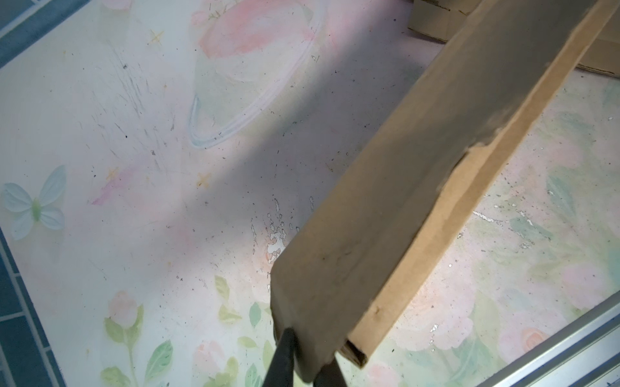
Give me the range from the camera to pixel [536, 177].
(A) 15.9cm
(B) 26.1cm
(B) 26.1cm
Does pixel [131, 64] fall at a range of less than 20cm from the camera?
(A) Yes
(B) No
(B) No
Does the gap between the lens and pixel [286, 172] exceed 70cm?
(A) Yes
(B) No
(B) No
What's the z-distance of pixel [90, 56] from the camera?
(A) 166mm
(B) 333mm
(B) 333mm
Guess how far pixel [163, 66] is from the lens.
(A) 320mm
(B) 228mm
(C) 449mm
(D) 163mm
(A) 320mm
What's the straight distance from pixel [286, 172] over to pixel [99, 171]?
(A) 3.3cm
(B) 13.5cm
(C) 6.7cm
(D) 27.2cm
(D) 27.2cm
